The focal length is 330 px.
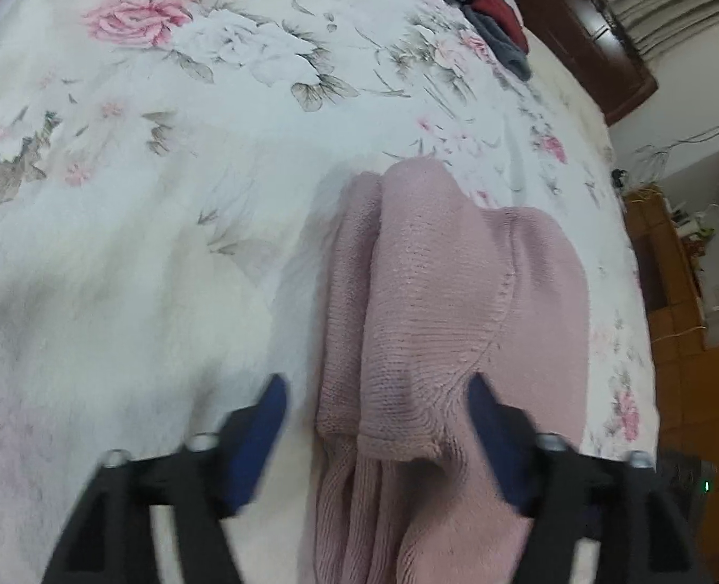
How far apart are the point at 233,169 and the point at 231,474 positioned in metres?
0.140

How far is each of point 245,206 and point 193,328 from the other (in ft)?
0.212

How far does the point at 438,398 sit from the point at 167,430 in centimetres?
11.2

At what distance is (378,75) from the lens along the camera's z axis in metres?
0.271

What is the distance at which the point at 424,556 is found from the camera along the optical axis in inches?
4.34

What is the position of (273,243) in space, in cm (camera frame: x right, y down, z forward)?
(-4.3, -2.4, 15.7)

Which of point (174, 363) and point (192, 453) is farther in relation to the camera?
point (174, 363)

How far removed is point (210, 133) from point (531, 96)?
74.6 cm

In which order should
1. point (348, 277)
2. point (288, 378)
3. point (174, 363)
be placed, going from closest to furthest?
point (174, 363)
point (288, 378)
point (348, 277)

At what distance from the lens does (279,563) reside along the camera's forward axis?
4.14 inches

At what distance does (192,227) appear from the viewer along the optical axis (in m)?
0.130

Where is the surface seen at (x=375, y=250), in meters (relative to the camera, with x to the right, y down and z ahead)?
(0.008, -0.021, 0.166)

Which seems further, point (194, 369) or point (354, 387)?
point (354, 387)

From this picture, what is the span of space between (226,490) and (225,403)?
0.066 meters

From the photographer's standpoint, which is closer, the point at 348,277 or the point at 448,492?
the point at 448,492

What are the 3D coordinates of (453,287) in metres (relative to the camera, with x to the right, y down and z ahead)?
(0.045, -0.002, 0.154)

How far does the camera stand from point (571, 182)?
535 mm

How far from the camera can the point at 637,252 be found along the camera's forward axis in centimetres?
148.2

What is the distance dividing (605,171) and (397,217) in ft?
4.052

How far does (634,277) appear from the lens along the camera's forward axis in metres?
0.743

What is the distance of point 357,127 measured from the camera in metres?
0.227

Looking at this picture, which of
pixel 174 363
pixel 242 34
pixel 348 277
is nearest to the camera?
pixel 174 363

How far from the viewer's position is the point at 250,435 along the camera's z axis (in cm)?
8.0
